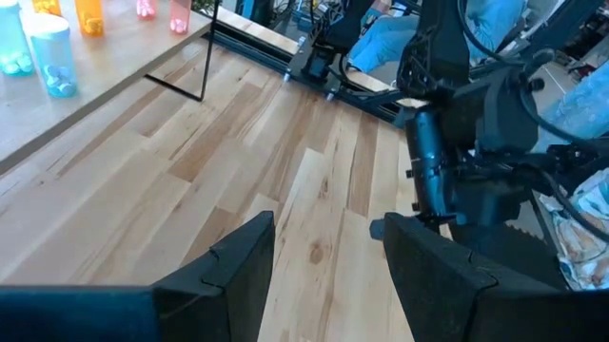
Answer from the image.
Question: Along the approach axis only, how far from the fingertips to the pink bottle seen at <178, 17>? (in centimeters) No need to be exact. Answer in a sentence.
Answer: The fingertips would draw even with the pink bottle seen at <178, 17> after a forward move of 33 centimeters.

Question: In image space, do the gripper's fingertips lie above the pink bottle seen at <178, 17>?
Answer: No.

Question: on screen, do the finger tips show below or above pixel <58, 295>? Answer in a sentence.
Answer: In the photo, the finger tips are above pixel <58, 295>.

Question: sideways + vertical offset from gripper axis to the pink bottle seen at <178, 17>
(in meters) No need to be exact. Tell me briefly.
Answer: It's 0.17 meters left and 0.11 meters up.

